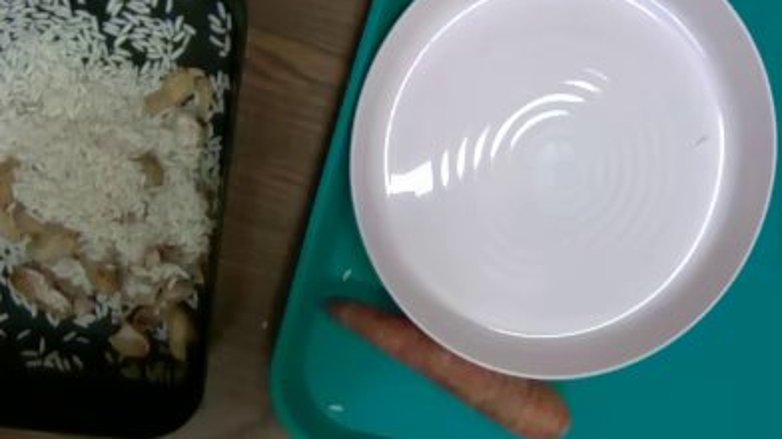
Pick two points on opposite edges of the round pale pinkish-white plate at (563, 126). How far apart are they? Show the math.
True size ≈ 18.6 cm
Opposite edges: (352, 155), (775, 155)
Apparent size = 775 - 352 = 423 px
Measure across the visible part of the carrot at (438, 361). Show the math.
True size ≈ 12.1 cm
Opposite edges: (328, 306), (567, 426)
Apparent size = √((567 - 328)² + (426 - 306)²) = 267 px
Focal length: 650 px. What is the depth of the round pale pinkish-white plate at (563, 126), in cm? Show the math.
Distance = focal length · true size / apparent size = 650 · 18.6 / 423 = 28.6 cm
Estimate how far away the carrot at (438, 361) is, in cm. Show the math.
Distance = focal length · true size / apparent size = 650 · 12.1 / 267 = 29.5 cm
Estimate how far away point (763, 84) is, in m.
0.28
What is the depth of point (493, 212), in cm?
28.9
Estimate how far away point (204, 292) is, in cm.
28.0
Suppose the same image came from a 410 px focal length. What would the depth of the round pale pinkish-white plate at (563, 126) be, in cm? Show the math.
Distance = focal length · true size / apparent size = 410 · 18.6 / 423 = 18.0 cm
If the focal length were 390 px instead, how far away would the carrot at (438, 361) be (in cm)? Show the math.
Distance = focal length · true size / apparent size = 390 · 12.1 / 267 = 17.7 cm
